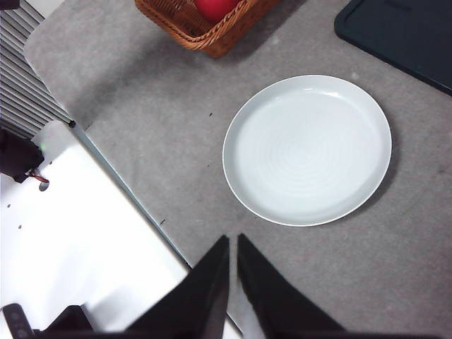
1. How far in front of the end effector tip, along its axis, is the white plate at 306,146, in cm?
The white plate at 306,146 lies ahead of the gripper tips, along the gripper axis, by 25.0 cm.
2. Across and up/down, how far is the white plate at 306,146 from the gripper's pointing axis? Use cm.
The sideways and vertical offset from the gripper's axis to the white plate at 306,146 is 8.7 cm right and 3.8 cm down.
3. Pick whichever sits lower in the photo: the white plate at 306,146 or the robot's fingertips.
In the photo, the robot's fingertips appear lower than the white plate at 306,146.
